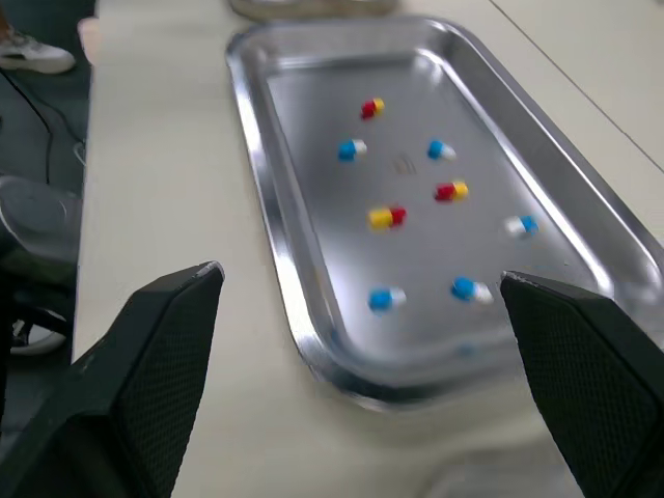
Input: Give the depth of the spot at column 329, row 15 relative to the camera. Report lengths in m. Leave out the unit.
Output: 0.364
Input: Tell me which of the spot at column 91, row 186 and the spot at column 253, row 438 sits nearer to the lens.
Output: spot at column 253, row 438
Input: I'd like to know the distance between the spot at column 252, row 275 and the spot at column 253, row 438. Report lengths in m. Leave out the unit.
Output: 0.082
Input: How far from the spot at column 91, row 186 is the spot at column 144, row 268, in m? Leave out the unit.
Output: 0.073
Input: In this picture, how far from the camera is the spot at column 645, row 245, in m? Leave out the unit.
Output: 0.221
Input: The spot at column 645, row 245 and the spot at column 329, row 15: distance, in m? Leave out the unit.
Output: 0.313
